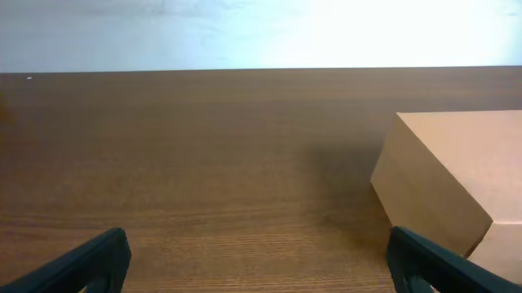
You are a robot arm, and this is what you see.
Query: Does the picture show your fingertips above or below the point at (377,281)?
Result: above
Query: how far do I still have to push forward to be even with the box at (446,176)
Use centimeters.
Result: 10.0 cm
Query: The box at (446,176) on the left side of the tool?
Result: nope
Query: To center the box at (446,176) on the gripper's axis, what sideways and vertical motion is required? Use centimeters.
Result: right 14.2 cm, down 3.6 cm
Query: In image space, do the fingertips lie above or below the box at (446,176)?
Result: below
